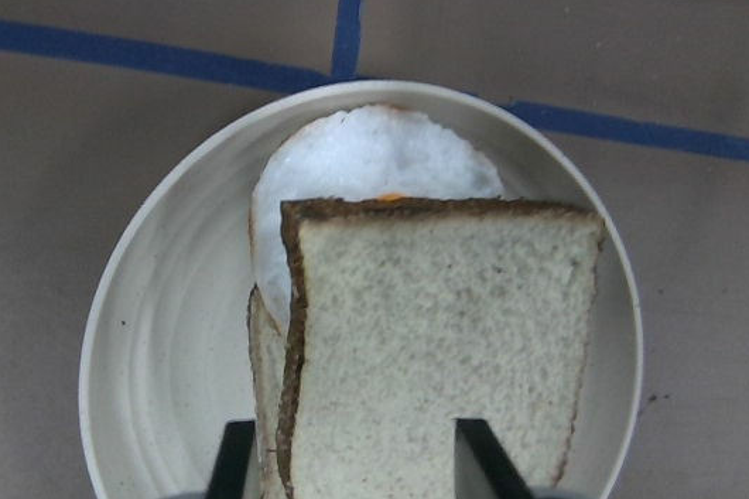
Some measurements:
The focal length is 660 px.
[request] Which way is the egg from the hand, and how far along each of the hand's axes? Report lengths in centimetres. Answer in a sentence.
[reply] Travel 1.4 cm right, 7.3 cm up and 6.9 cm forward.
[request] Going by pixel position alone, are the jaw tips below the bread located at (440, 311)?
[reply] Yes.
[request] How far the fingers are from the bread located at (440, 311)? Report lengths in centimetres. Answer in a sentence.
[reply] It measures 5.9 cm.
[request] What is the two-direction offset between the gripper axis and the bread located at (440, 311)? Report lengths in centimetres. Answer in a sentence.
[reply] To center the bread located at (440, 311) on the tool axis, the gripper moves 2.9 cm right and 2.5 cm up.
